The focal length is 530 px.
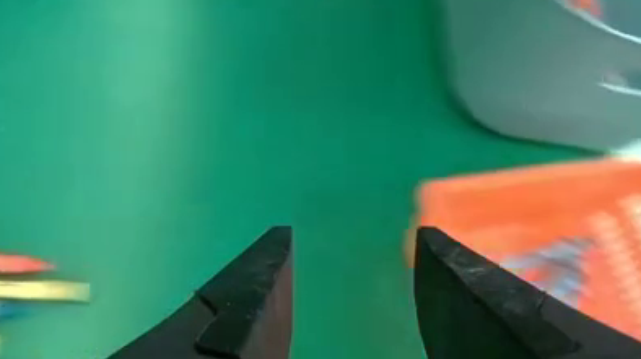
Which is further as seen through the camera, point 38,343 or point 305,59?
point 305,59

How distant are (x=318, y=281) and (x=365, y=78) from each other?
0.144 m

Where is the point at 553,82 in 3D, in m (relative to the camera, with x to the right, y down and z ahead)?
(0.128, -0.054, 0.290)

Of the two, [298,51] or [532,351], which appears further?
[298,51]

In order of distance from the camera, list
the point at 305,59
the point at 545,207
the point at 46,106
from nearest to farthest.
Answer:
the point at 46,106
the point at 545,207
the point at 305,59

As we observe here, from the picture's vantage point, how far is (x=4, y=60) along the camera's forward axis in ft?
0.950

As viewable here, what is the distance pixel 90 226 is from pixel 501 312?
0.235 metres

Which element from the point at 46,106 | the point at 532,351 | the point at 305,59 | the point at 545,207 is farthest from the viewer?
the point at 305,59

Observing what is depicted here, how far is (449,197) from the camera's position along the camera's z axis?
26.2cm

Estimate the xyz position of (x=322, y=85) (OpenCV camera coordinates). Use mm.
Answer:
(1, -61, 340)

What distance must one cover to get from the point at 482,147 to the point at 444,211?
107mm

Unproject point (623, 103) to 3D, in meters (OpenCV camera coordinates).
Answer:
(0.172, -0.043, 0.299)

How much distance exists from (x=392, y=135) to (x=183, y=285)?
15.8cm

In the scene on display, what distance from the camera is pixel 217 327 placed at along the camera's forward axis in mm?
66

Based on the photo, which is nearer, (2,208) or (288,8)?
(2,208)

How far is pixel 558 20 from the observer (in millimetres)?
254

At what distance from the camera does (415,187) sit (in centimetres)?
32.2

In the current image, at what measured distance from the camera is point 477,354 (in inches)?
3.05

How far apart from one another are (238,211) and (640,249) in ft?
0.763

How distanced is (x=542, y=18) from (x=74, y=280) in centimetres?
25.9

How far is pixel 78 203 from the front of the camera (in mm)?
265

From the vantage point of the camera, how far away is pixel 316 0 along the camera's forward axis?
374 millimetres

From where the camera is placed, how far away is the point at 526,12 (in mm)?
268
